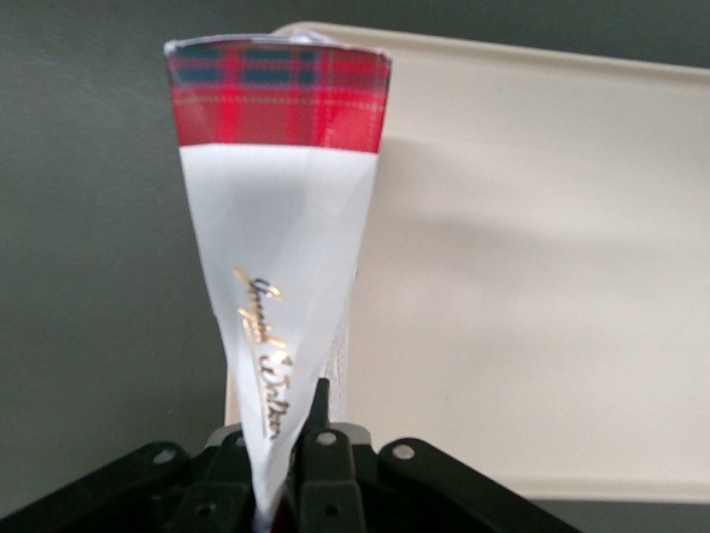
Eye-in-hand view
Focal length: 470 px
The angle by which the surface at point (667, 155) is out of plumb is 89 deg.
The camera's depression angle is 75 deg.
